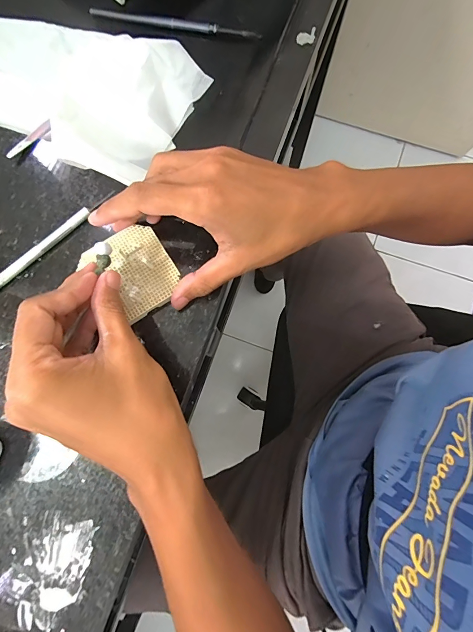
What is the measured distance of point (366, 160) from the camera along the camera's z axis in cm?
117.1

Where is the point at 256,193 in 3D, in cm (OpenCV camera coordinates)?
(1.3, -7.8, 21.5)

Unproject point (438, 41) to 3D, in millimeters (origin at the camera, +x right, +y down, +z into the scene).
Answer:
(527, -719, 871)

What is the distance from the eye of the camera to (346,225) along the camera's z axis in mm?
242

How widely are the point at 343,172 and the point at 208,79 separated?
0.173 metres

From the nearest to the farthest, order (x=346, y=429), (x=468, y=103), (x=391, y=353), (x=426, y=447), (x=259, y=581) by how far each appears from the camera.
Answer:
(x=259, y=581)
(x=426, y=447)
(x=346, y=429)
(x=391, y=353)
(x=468, y=103)

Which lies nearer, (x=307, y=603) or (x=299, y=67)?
(x=299, y=67)

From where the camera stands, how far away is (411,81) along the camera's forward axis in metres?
0.964

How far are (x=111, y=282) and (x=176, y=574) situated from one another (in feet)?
0.578

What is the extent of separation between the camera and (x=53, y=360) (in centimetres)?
17.8

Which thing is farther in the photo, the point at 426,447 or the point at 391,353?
the point at 391,353

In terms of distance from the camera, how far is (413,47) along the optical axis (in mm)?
899

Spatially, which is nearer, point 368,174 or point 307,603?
point 368,174

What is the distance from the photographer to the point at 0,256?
10.70 inches

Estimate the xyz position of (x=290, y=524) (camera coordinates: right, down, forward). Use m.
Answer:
(0.067, 0.261, 0.449)

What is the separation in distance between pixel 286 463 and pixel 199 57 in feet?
1.746

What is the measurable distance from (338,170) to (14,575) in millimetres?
360

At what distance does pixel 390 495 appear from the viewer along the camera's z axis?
0.964ft

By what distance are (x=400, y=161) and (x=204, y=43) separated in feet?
3.401

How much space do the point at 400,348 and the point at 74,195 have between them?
1.466 feet

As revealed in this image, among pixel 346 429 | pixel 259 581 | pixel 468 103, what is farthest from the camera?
pixel 468 103

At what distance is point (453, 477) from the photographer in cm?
24.7

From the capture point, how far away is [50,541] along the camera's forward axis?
0.242 metres
